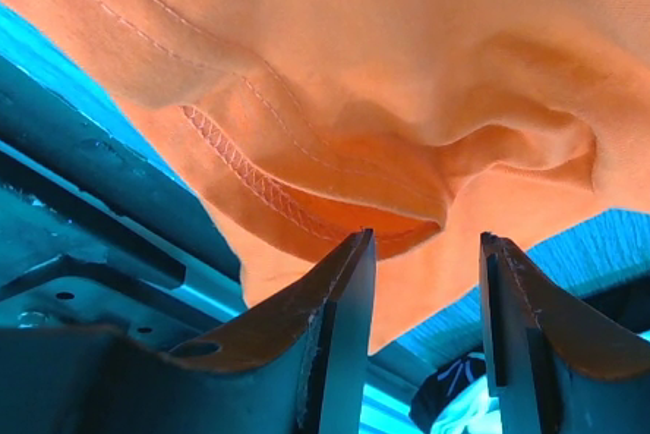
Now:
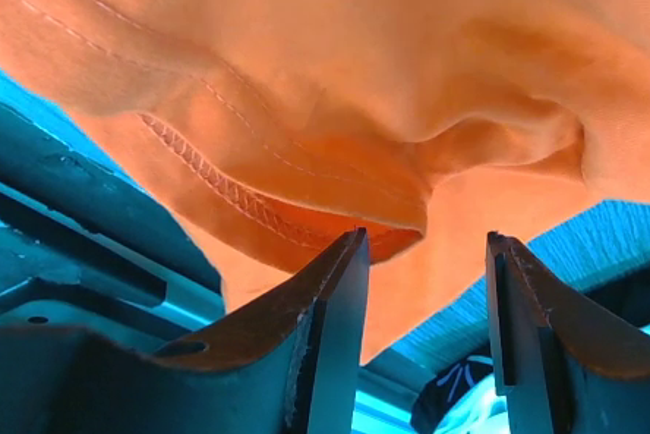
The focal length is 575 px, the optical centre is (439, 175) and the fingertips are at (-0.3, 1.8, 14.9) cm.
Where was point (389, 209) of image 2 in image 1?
[409, 203]
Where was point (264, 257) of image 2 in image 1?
[285, 246]
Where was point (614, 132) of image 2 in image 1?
[624, 145]
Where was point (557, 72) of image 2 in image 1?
[573, 86]
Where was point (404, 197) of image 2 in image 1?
[424, 194]
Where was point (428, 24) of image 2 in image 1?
[456, 37]
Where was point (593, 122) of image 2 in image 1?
[605, 134]
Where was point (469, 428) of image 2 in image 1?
[467, 422]
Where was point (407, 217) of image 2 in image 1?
[427, 211]
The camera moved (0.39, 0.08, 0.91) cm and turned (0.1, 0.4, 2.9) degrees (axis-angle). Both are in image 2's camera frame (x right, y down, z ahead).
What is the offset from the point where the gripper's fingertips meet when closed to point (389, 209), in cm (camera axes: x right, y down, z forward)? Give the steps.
In image 1: (409, 203)
Lens distortion: small
With the camera's turn undone = (409, 203) rotated by (-0.1, -0.4, -2.9) degrees = (406, 206)
Disparity in x = 406 − 389 = 17 px
Pixels from centre = 406 − 439 = -33 px
Depth = (focal length × move right − pixels from centre × move ahead) ÷ disparity = (575 × 0.39 − (-33) × 0.91) ÷ 17 = (224.25 − (-30.03)) ÷ 17 = 254.28 ÷ 17 = 15.0 cm
Right of the camera = (x − centre x) × depth ÷ focal length = (389 − 439) × 15.0 ÷ 575 = -1.3 cm
Down from the camera = (y − centre y) × depth ÷ focal length = (209 − 175) × 15.0 ÷ 575 = 0.9 cm
Offset = (right, down, depth) − fingertips = (-1.3, 0.9, 15.0) − (-0.3, 1.8, 14.9) = (-1.0, -0.9, 0.1) cm
Between the fingers? maybe
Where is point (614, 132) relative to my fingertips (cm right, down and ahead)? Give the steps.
In image 1: (624, 145)
Lens distortion: small
With the camera's turn undone = (624, 145) rotated by (-0.1, -0.4, -2.9) degrees = (618, 137)
Disparity in y = 137 − 132 = 5 px, too small to triangulate
Estimated depth ≈ 15.0 cm
Right of the camera = (x − centre x) × depth ÷ focal length = (614 − 439) × 15.0 ÷ 575 = 4.6 cm
Down from the camera = (y − centre y) × depth ÷ focal length = (132 − 175) × 15.0 ÷ 575 = -1.1 cm
Offset = (right, down, depth) − fingertips = (4.6, -1.1, 15.0) − (-0.3, 1.8, 14.9) = (4.9, -2.9, 0.1) cm
Between the fingers? no
